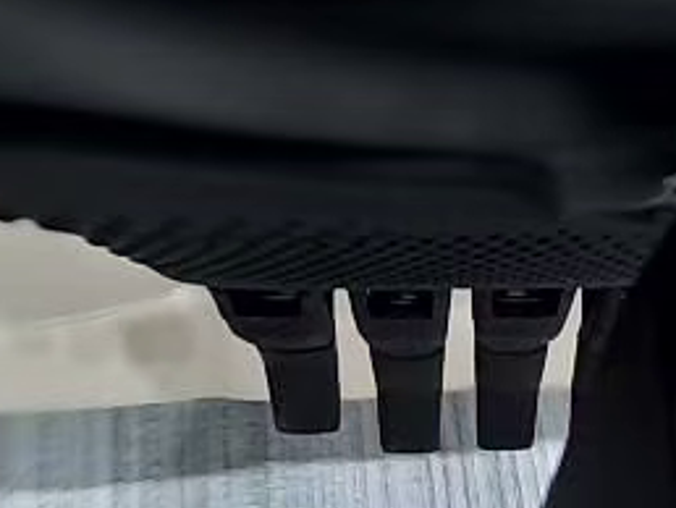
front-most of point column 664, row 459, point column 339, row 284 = point column 664, row 459
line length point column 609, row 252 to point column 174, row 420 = 601 millimeters
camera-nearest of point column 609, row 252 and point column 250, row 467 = point column 609, row 252
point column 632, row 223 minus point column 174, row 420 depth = -571 millimeters
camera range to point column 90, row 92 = 68 millimeters
